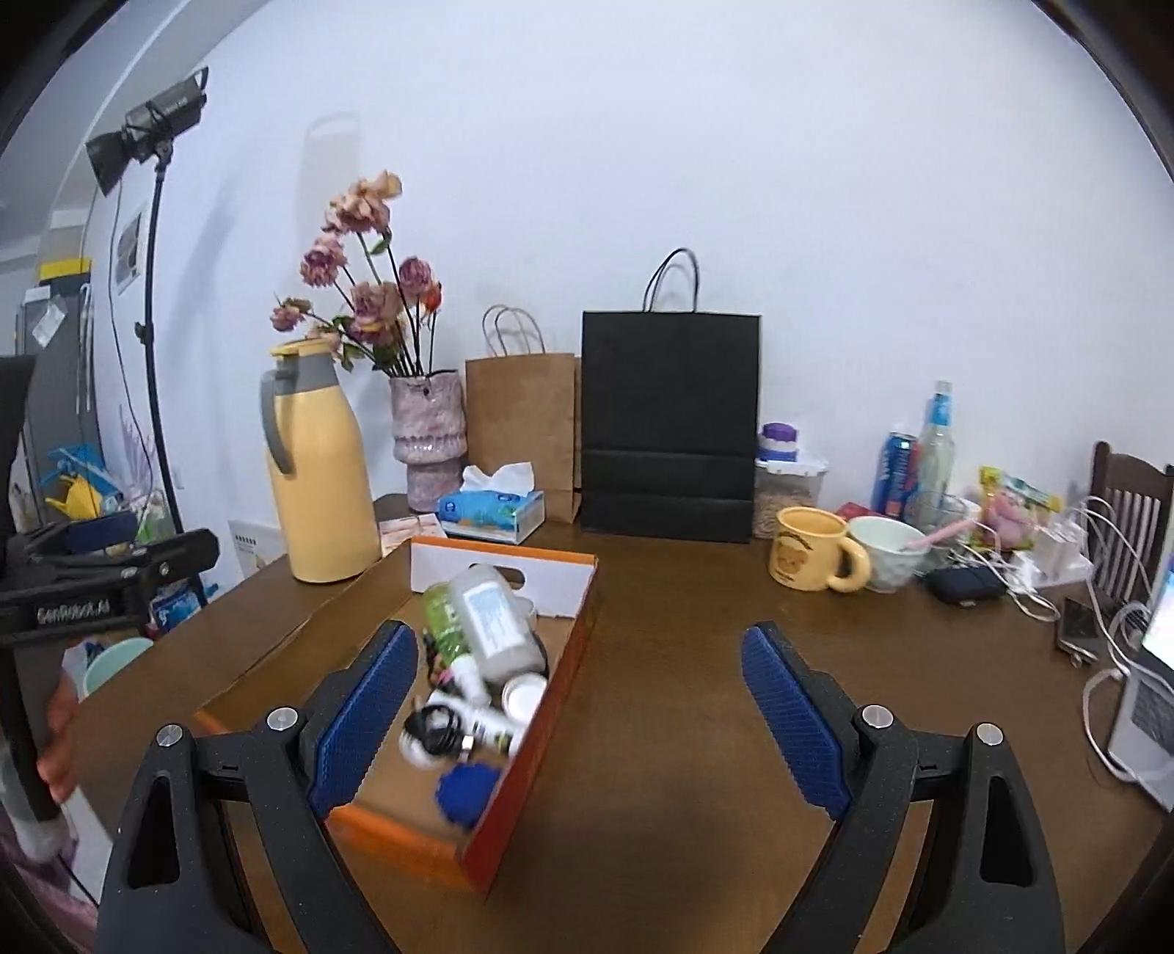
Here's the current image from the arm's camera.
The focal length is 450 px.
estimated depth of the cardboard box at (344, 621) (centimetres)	37.9
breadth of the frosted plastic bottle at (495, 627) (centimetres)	4.5
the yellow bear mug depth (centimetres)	46.5
